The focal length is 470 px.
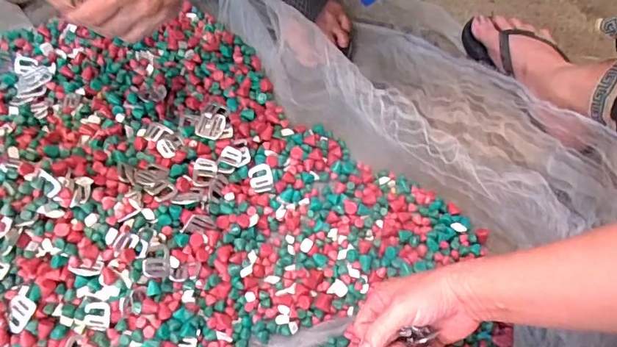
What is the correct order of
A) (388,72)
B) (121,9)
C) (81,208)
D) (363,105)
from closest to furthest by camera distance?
(121,9)
(81,208)
(363,105)
(388,72)

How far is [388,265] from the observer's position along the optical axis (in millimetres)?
507

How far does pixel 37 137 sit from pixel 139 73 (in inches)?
5.80

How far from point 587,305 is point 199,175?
1.266 feet

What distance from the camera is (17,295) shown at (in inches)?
18.54

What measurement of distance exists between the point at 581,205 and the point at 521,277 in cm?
21.8

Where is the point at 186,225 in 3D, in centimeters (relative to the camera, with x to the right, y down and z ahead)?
(-13.0, 5.5, 50.0)

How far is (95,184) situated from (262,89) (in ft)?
0.745

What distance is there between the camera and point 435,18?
685mm

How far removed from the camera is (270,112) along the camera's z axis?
1.926ft

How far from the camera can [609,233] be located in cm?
32.9

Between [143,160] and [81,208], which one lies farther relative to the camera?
[143,160]

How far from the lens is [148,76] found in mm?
607

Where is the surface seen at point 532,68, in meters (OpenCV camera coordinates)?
(0.280, -0.132, 0.589)

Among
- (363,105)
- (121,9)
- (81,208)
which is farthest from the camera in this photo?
(363,105)

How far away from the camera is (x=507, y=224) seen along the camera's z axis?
1.687 feet

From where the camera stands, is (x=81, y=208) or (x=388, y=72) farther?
(x=388, y=72)

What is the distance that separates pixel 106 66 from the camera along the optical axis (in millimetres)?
609

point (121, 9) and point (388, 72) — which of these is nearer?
point (121, 9)

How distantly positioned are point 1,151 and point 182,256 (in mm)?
226

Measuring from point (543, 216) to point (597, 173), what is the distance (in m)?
0.082

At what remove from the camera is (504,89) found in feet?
1.861

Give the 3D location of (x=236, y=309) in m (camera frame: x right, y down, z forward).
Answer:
(-0.075, 0.143, 0.493)
